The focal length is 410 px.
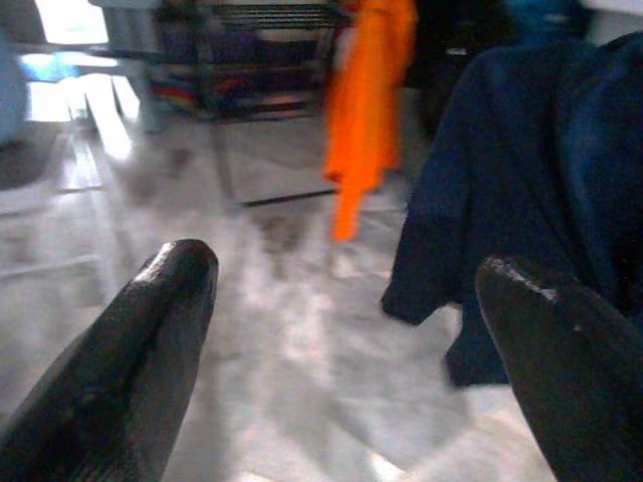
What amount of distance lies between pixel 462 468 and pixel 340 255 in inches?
23.81

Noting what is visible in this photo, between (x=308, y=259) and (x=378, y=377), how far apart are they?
0.402 metres

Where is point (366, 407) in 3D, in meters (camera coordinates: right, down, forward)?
(0.083, 0.339, 0.832)

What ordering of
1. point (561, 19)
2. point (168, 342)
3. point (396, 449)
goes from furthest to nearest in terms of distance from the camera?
point (561, 19) → point (396, 449) → point (168, 342)

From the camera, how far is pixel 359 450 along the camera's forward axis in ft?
2.529

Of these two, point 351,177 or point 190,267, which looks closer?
point 190,267

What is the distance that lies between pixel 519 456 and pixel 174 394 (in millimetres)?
906

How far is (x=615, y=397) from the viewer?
0.060 metres

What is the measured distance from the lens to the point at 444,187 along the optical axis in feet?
1.186

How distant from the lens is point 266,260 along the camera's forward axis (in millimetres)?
1151

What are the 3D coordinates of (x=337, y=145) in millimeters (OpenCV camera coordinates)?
(27, -214, 922)

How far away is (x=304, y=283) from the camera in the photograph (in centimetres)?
108.7

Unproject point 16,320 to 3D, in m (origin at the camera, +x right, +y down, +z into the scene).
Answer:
(-0.707, 0.185, 0.936)

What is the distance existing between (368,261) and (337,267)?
93mm

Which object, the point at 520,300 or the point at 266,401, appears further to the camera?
the point at 266,401

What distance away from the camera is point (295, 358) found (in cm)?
90.8

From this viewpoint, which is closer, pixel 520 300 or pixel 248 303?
pixel 520 300

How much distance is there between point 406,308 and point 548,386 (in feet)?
1.205

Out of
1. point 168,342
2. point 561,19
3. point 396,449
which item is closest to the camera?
point 168,342

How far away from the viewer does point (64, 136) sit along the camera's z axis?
2.812ft

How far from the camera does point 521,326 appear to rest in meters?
0.083

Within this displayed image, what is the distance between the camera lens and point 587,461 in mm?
67
